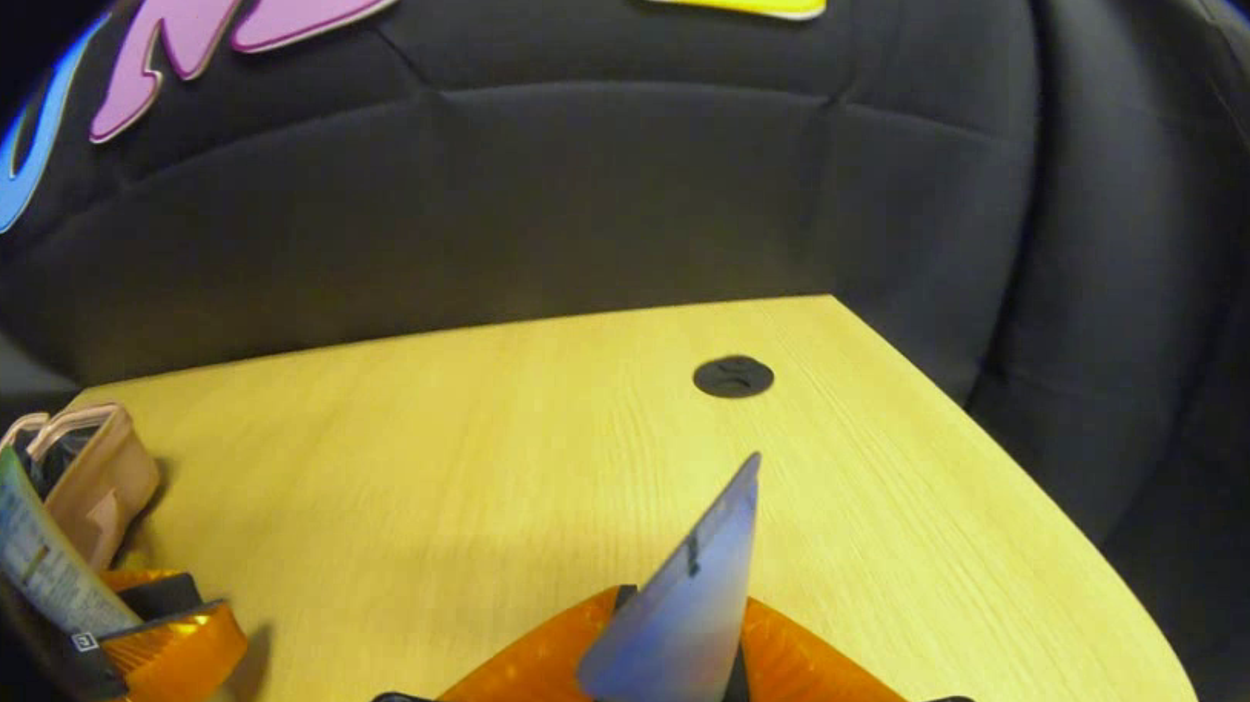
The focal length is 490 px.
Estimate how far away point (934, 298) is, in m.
0.476
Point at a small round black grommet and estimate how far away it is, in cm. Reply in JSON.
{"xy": [736, 377], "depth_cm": 33.9}
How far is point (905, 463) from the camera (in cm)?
24.8
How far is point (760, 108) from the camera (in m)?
0.328
